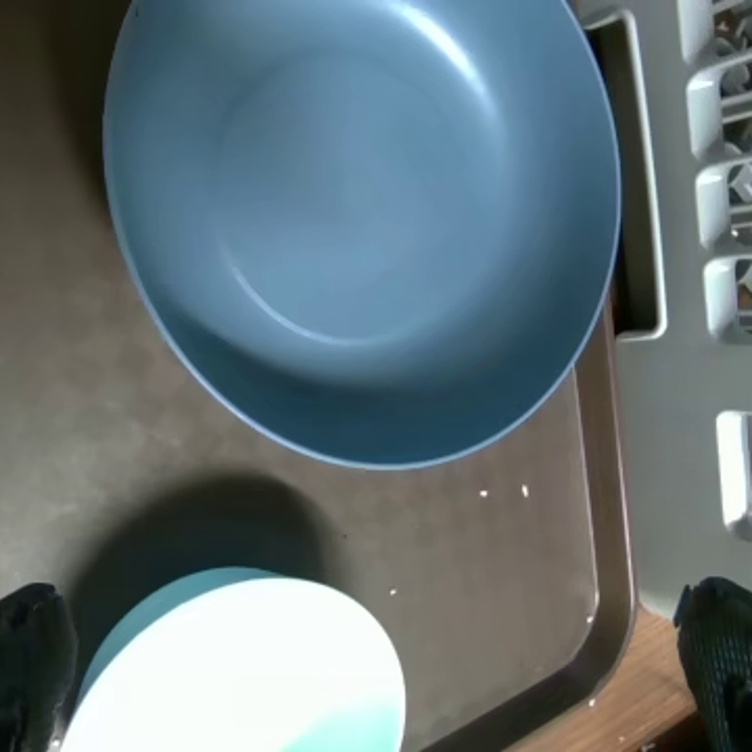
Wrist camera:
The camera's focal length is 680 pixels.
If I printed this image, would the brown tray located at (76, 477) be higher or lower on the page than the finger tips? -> Higher.
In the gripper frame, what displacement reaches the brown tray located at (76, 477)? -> Left: 0.101 metres, down: 0.062 metres, forward: 0.124 metres.
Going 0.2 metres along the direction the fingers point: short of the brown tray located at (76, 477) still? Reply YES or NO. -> NO.
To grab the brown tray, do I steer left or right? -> left
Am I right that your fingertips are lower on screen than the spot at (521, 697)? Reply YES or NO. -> NO.
